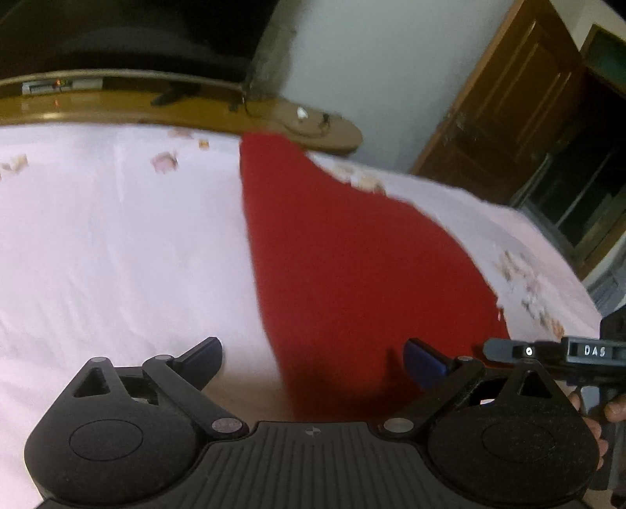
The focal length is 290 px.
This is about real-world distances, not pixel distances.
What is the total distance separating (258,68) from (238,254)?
752 mm

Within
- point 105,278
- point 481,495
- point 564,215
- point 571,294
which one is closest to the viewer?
point 481,495

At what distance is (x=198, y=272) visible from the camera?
0.182m

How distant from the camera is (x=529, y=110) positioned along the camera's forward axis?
1.098 metres

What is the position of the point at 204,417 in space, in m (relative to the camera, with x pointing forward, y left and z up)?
(0.064, 0.030, -0.037)

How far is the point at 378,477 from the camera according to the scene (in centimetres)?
4.4

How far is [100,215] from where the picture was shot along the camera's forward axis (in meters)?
0.170

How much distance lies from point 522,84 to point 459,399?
1.637 metres

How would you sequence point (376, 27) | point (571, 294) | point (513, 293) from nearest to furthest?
point (513, 293)
point (571, 294)
point (376, 27)

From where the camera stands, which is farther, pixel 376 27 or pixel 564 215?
pixel 564 215

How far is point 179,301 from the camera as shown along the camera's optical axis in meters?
0.162

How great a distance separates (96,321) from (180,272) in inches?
2.57

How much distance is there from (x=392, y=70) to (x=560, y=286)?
0.974 meters

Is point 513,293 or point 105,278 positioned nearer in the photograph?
point 105,278

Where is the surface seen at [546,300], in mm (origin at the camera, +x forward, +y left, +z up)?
(486, -483, -62)

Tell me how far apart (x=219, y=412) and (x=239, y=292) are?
125 mm

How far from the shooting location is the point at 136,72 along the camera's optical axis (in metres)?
0.467

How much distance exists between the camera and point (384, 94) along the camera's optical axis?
1.019 meters

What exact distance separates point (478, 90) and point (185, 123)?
1.192m

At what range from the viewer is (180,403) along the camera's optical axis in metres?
0.068

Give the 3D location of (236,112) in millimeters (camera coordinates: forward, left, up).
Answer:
(631, 207, 395)

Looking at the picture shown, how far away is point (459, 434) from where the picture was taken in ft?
0.173

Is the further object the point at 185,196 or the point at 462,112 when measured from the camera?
the point at 462,112
